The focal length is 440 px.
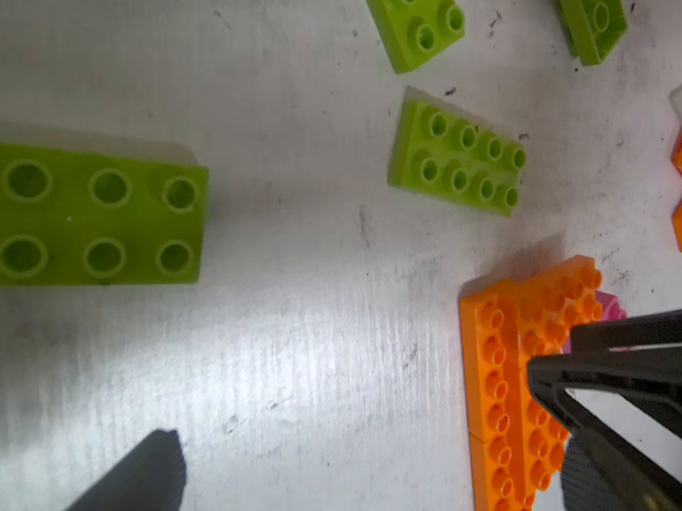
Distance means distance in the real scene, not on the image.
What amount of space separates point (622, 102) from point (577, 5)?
0.079m

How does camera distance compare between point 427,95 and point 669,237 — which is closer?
point 427,95

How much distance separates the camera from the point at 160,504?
9.6cm

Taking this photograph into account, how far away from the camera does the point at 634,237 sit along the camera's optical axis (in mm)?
261

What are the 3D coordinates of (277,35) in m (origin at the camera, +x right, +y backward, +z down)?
(-0.020, -0.133, -0.066)

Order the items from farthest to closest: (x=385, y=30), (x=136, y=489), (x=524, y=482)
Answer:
1. (x=524, y=482)
2. (x=385, y=30)
3. (x=136, y=489)

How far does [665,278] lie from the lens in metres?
0.289

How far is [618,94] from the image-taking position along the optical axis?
228 mm

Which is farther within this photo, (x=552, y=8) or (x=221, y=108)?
(x=552, y=8)

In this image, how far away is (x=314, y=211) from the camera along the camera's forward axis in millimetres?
151

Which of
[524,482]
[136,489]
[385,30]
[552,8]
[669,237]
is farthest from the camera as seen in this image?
[669,237]

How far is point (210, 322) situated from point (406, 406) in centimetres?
9.1

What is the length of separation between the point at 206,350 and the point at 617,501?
112 millimetres

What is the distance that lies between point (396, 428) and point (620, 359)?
9.0cm

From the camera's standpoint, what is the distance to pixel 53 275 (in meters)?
0.109

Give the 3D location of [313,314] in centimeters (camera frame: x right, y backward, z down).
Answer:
(-0.9, -15.8, 1.9)

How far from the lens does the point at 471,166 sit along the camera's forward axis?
0.562ft

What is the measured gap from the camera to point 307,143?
0.145 m

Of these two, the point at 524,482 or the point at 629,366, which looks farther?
the point at 524,482

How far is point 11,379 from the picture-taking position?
0.392 ft

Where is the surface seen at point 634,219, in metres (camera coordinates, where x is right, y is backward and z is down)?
(0.184, -0.258, -0.022)

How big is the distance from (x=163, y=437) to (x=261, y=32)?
0.347 feet

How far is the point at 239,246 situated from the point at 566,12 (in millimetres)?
179
